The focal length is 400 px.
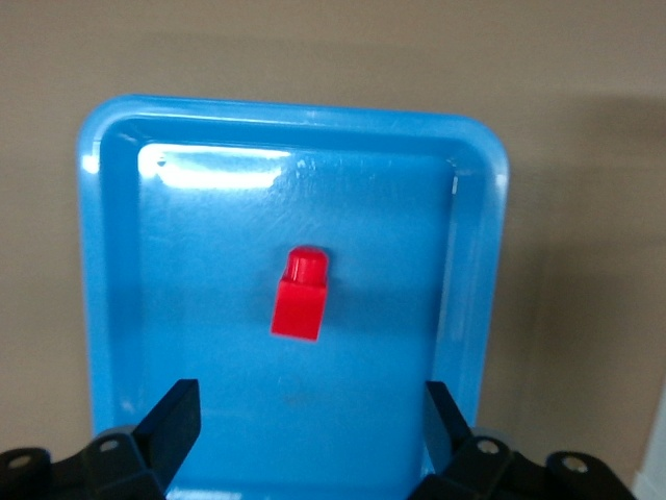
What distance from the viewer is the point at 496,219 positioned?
0.255 m

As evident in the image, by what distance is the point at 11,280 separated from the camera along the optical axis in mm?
285

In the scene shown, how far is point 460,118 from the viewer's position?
241 millimetres

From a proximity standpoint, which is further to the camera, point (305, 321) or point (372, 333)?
point (372, 333)

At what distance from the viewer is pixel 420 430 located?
0.314 metres

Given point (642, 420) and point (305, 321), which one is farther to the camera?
point (642, 420)

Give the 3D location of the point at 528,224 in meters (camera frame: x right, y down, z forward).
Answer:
(0.136, -0.021, 0.285)

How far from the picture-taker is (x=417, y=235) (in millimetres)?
285

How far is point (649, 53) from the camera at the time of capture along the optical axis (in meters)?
0.265

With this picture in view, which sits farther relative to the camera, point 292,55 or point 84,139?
point 292,55

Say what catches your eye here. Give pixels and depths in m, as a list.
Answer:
- small bright red plastic block (301, 295): 0.259 m

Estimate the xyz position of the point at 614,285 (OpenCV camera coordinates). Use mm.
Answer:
(206, 23, 295)

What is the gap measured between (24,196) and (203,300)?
0.459 ft

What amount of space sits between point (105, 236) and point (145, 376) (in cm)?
11.2

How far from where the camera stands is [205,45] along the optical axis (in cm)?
25.8

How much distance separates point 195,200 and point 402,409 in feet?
0.715

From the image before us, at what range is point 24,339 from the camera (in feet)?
0.965

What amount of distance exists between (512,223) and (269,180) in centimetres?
17.3
